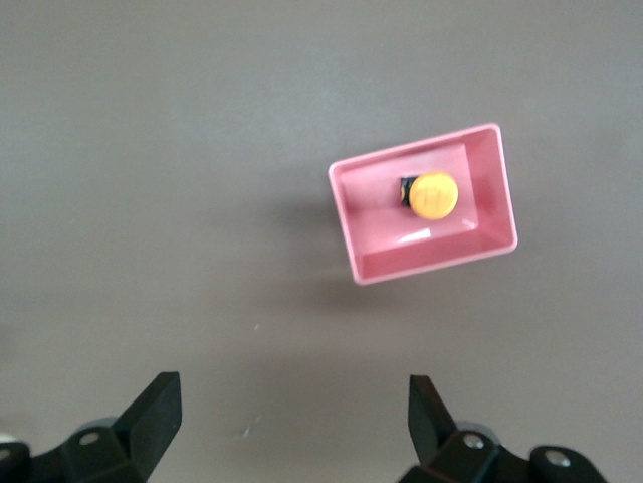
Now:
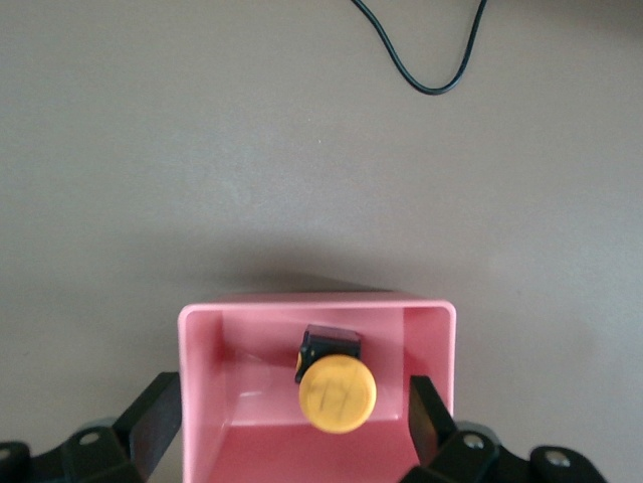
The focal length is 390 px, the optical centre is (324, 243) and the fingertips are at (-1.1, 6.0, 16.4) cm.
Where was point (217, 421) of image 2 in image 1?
[358, 250]
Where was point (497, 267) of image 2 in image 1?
[531, 103]
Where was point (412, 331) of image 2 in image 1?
[474, 163]
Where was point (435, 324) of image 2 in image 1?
[488, 147]
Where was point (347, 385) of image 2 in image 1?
[438, 186]
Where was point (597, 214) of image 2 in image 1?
[608, 40]
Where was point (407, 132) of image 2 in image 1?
[444, 18]
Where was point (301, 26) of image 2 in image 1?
out of view
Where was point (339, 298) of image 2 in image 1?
[418, 141]
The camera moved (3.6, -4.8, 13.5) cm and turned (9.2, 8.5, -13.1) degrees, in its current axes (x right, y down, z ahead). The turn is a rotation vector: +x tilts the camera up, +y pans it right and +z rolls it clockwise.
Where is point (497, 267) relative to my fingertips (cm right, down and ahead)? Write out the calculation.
Same point in image 1: (531, 103)
Lens distortion: small
Without the rotation = (531, 103) rotated by (-9.2, -8.5, 13.1) degrees = (473, 215)
Parallax in y = 215 - 267 = -52 px
Pixels from centre = 215 - 243 = -28 px
Depth = (focal length * move down - pixels from centre * move ahead) / parallax = (390 * (-4.8) - (-28) * 13.5) / (-52) = (-1872 - (-378)) / (-52) = -1494 / (-52) = 28.7 cm
Right of the camera ≈ 12.9 cm
Down from the camera ≈ 1.8 cm
Offset = (right, down, depth) - fingertips = (12.9, 1.8, 28.7) - (-1.1, 6.0, 16.4) = (14.0, -4.2, 12.3) cm
Between the fingers? no
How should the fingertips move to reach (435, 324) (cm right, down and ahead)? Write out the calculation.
Same point in image 1: (488, 147)
Lens distortion: small
Without the rotation = (488, 147) rotated by (-9.2, -8.5, 13.1) degrees = (431, 244)
Parallax in y = 244 - 324 = -80 px
Pixels from centre = 244 - 243 = 1 px
Depth = (focal length * move down - pixels from centre * move ahead) / parallax = (390 * (-4.8) - 1 * 13.5) / (-80) = (-1872 - 13.5) / (-80) = -1885.5 / (-80) = 23.6 cm
Right of the camera = (x - centre x) * depth / focal length = (435 - 324) * 23.6 / 390 = 6.7 cm
Down from the camera = (y - centre y) * depth / focal length = (324 - 243) * 23.6 / 390 = 4.9 cm
Offset = (right, down, depth) - fingertips = (6.7, 4.9, 23.6) - (-1.1, 6.0, 16.4) = (7.8, -1.1, 7.2) cm
Between the fingers? no
